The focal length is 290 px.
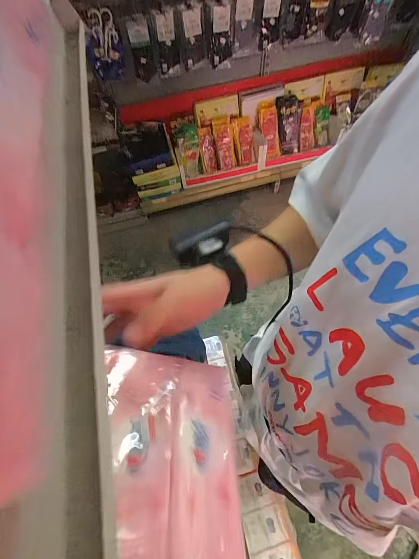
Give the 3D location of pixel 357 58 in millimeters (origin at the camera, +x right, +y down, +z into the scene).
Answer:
(779, -1161, 1514)

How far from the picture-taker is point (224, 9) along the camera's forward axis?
1.144m

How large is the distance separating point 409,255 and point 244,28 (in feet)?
4.991

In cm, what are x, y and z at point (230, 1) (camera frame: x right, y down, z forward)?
(8.3, -107.3, 111.5)

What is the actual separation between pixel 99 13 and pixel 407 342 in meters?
1.551

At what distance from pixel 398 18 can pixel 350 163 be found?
1.732 metres

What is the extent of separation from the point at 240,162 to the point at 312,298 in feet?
5.466

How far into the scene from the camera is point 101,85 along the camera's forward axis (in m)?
1.385

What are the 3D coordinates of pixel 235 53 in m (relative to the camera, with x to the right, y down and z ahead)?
(0.124, -1.078, 1.375)

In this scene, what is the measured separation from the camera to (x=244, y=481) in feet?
2.980

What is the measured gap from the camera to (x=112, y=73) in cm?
129.8

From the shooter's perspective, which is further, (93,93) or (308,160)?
(308,160)

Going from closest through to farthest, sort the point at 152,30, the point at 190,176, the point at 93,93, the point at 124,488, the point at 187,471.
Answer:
1. the point at 124,488
2. the point at 187,471
3. the point at 152,30
4. the point at 93,93
5. the point at 190,176

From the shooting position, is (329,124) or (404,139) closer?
(404,139)

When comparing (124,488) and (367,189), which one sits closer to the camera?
(124,488)

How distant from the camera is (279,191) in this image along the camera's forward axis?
1889mm

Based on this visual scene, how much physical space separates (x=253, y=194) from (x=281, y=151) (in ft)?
0.977

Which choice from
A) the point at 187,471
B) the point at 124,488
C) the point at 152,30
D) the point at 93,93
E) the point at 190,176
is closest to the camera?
the point at 124,488

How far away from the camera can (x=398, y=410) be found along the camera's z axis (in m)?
0.209

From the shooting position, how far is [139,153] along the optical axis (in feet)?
5.112

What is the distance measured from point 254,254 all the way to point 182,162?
150.9cm

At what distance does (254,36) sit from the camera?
1.315 m

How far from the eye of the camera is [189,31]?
48.01 inches
